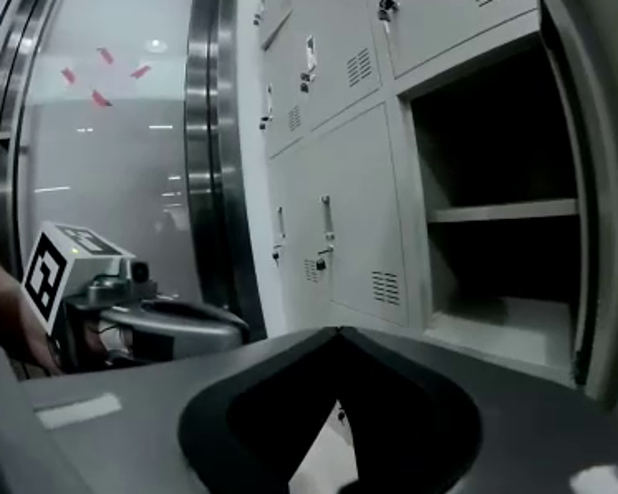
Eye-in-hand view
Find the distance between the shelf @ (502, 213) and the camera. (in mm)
Estimated at 293 millimeters.
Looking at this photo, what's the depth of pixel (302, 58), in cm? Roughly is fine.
The depth is 59 centimeters.
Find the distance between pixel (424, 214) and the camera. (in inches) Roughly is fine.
Approximately 15 inches.
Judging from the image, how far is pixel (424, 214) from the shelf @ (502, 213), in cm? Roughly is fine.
Roughly 12 centimeters.
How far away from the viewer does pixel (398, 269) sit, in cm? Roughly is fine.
Depth: 42 centimeters.
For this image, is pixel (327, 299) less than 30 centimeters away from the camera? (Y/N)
N.
